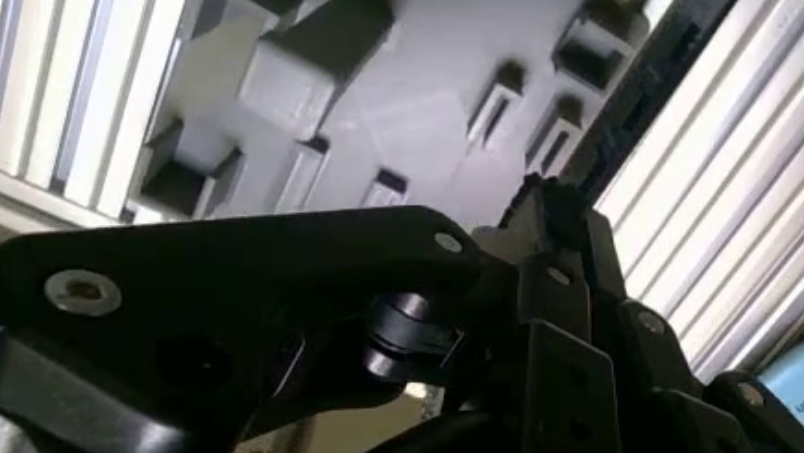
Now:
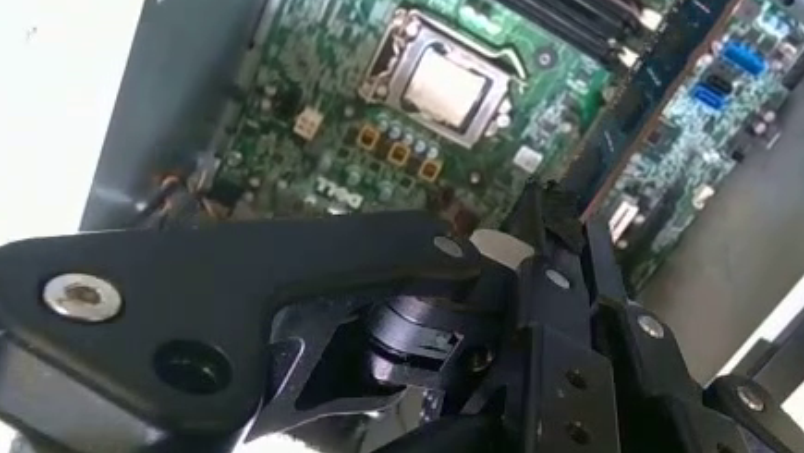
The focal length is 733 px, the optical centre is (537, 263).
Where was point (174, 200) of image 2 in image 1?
out of view
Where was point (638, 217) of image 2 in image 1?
out of view
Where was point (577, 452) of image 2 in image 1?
on the gripper
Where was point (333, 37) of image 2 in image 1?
out of view
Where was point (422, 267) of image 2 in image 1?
on the gripper
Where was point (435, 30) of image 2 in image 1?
out of view
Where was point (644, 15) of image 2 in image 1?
out of view
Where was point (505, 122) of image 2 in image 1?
out of view
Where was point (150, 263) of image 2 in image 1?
on the gripper
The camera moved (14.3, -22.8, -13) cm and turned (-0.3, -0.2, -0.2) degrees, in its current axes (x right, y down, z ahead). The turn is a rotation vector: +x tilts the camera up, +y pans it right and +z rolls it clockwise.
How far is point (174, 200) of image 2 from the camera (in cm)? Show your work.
Match in image 1: out of view, so can't triangulate
Estimated depth ≈ 35.0 cm
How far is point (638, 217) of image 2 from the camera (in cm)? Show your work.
Match in image 1: out of view, so can't triangulate
Estimated depth ≈ 40.4 cm
